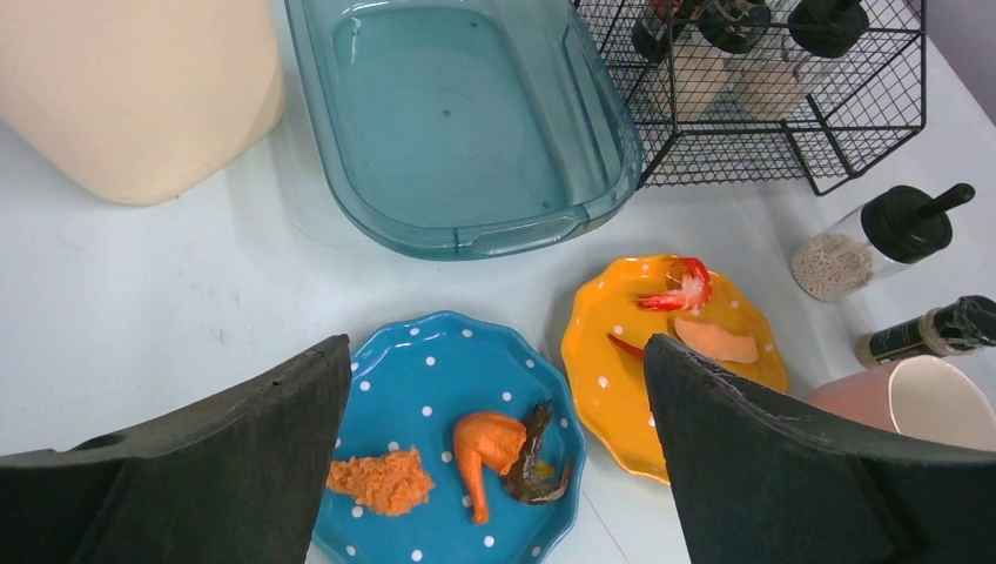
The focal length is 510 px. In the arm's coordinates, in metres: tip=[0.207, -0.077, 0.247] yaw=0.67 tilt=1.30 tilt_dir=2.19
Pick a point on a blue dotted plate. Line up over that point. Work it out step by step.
Blue dotted plate: at (444, 367)
Where the gripper would land: (443, 444)
Gap right in the image ≈ -0.002 m
Gap up in the image ≈ 0.057 m
Image right, in the arm's axes = (cos(yaw), sin(yaw)) = (cos(0.67), sin(0.67)) = (0.784, 0.621)
Image up, in the arm's axes = (-sin(yaw), cos(yaw)) = (-0.621, 0.784)
Move = gap right × image right + gap up × image up = -0.002 × (0.784, 0.621) + 0.057 × (-0.621, 0.784) = (-0.037, 0.043) m
Target = tip + move = (0.207, -0.077) + (-0.037, 0.043) = (0.170, -0.034) m
Length of the move = √((-0.037)² + 0.043²) = 0.057 m
Lined up already (within 0.02 m)? 0.057 ≥ 0.02, so no
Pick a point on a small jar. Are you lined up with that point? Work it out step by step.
Small jar: at (894, 232)
Where the gripper would land: (443, 444)
Gap right in the image ≈ 0.353 m
Gap up in the image ≈ 0.161 m
Image right, in the arm's axes = (cos(yaw), sin(yaw)) = (cos(0.67), sin(0.67)) = (0.784, 0.621)
Image up, in the arm's axes = (-sin(yaw), cos(yaw)) = (-0.621, 0.784)
Move = gap right × image right + gap up × image up = 0.353 × (0.784, 0.621) + 0.161 × (-0.621, 0.784) = (0.177, 0.345) m
Target = tip + move = (0.207, -0.077) + (0.177, 0.345) = (0.384, 0.268) m
Length of the move = √(0.177² + 0.345²) = 0.388 m
Lined up (within 0.02 m)? 0.388 ≥ 0.02, so no
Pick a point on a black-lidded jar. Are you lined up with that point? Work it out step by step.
Black-lidded jar: at (953, 331)
Where the gripper would land: (443, 444)
Gap right in the image ≈ 0.390 m
Gap up in the image ≈ 0.081 m
Image right, in the arm's axes = (cos(yaw), sin(yaw)) = (cos(0.67), sin(0.67)) = (0.784, 0.621)
Image up, in the arm's axes = (-sin(yaw), cos(yaw)) = (-0.621, 0.784)
Move = gap right × image right + gap up × image up = 0.390 × (0.784, 0.621) + 0.081 × (-0.621, 0.784) = (0.255, 0.306) m
Target = tip + move = (0.207, -0.077) + (0.255, 0.306) = (0.462, 0.229) m
Length of the move = √(0.255² + 0.306²) = 0.398 m
Lined up (within 0.02 m)? 0.398 ≥ 0.02, so no
